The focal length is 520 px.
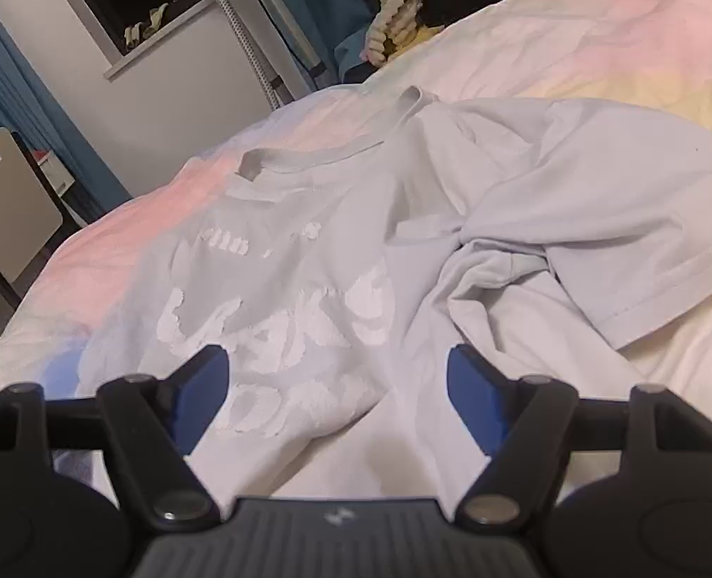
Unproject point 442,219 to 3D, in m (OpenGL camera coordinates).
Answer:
(0.050, 0.039, -0.296)

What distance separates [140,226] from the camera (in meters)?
0.62

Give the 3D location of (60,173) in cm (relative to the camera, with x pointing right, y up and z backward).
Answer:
(-111.0, 41.2, -171.1)

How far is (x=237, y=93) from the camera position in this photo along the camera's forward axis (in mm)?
1674

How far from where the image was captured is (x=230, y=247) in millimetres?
439

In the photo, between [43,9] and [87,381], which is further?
[43,9]

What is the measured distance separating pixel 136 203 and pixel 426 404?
0.62 meters

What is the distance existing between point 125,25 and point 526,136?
1.83 meters

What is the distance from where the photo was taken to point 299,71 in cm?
140.6

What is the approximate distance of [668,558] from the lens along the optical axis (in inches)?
1.80

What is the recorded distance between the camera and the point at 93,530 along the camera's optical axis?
1.94 inches

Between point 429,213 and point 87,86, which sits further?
point 87,86

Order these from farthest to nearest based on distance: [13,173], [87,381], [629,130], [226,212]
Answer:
1. [13,173]
2. [226,212]
3. [87,381]
4. [629,130]

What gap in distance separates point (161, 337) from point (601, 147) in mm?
327

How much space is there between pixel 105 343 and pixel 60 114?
1735mm

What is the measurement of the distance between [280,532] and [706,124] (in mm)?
339

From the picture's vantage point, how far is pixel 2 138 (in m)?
1.14

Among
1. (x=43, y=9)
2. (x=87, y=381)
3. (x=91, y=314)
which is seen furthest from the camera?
(x=43, y=9)

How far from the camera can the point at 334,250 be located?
0.35 m

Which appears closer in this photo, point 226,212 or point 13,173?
point 226,212

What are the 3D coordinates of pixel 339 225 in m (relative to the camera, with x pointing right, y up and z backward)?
(-0.012, 0.044, -0.361)

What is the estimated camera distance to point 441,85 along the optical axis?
0.51m

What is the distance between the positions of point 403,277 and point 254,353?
0.11m
